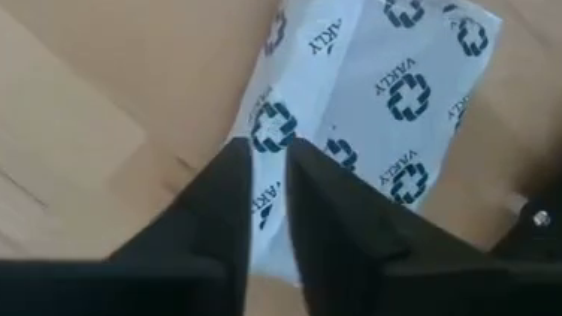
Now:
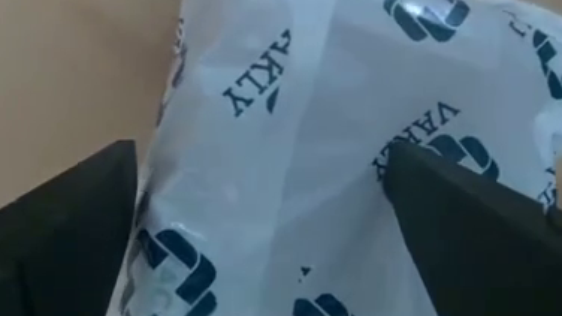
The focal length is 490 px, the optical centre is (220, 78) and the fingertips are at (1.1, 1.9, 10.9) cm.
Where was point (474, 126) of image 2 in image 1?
[422, 70]
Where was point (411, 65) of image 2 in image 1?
[393, 38]
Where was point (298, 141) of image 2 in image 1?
[340, 71]
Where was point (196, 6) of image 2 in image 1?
[296, 1]
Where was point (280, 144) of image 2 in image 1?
[332, 71]
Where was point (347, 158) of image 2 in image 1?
[362, 82]
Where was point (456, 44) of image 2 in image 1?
[415, 29]
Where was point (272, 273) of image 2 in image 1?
[321, 126]
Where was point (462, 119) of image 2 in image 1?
[416, 66]
